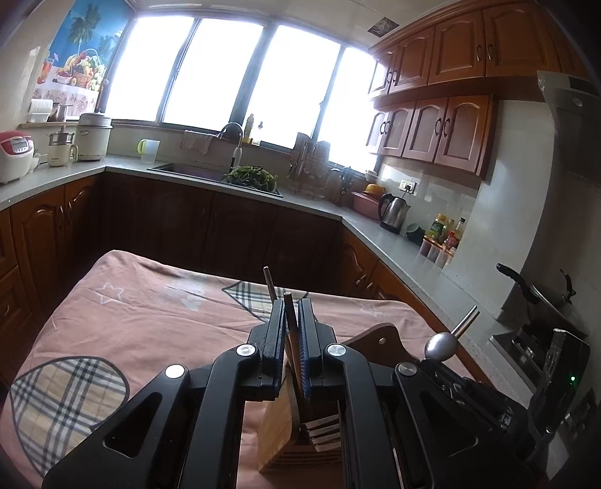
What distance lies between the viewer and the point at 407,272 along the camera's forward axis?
72.9cm

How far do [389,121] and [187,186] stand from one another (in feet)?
4.595

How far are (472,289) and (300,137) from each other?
4.737 feet

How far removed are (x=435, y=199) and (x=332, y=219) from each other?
27.46 inches

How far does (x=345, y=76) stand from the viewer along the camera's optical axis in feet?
5.298

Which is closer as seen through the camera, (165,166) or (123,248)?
(123,248)

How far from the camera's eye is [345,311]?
19.73 inches

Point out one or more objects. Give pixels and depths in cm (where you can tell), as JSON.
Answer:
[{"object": "rice cooker", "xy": [13, 154]}, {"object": "stove", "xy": [524, 355]}, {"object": "wooden utensil holder", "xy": [280, 432], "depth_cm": 13.3}]

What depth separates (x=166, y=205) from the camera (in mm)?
1112

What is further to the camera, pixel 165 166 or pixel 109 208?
pixel 165 166

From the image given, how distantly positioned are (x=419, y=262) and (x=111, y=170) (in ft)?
5.370

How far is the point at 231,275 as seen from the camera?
1.346 meters

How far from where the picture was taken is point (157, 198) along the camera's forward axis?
1084 millimetres

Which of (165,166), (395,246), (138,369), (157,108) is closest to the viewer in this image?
(138,369)

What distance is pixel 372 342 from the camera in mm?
168

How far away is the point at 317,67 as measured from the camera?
1554 millimetres

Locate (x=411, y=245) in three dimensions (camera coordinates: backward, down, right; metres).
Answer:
(-1.176, -0.008, 0.686)

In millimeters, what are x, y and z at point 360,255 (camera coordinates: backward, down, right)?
(-1032, 38, 328)
